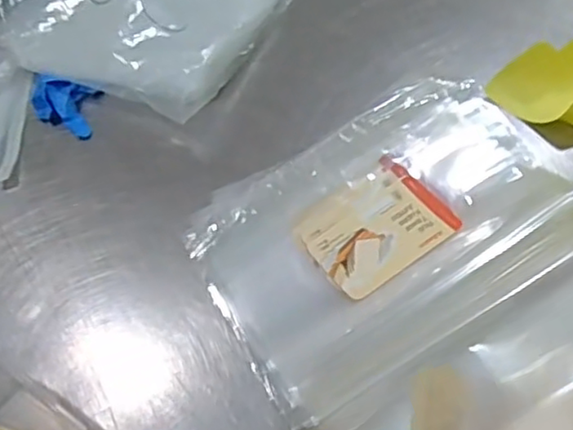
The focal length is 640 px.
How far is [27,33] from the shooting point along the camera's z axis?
31.61 inches

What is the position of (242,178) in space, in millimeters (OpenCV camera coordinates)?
(-41, -36, 674)

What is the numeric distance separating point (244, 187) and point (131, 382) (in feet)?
0.692

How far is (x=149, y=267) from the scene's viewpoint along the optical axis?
0.654 meters

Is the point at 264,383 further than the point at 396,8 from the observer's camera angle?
No

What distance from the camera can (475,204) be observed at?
603 millimetres

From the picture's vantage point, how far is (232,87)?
761 millimetres

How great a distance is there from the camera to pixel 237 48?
76.8cm

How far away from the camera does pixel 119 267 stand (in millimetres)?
663

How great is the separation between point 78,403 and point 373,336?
0.872 feet

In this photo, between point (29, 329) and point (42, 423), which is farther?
point (29, 329)

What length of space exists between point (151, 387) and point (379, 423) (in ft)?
0.691

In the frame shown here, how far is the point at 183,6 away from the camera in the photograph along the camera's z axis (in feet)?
2.584

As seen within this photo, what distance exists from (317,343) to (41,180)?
0.365 m

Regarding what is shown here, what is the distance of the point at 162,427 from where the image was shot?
57.1 cm

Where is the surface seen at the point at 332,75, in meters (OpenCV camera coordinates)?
(0.056, -0.160, 0.757)

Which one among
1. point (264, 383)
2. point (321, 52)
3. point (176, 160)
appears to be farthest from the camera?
point (321, 52)

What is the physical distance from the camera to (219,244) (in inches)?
24.72

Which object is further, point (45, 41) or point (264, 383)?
point (45, 41)

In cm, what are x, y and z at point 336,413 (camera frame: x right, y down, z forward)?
(4.3, 16.6, 52.9)

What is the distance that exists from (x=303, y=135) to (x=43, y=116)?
289 mm

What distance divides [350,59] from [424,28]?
0.334ft

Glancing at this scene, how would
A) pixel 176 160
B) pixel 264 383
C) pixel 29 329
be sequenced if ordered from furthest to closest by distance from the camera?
pixel 176 160 → pixel 29 329 → pixel 264 383
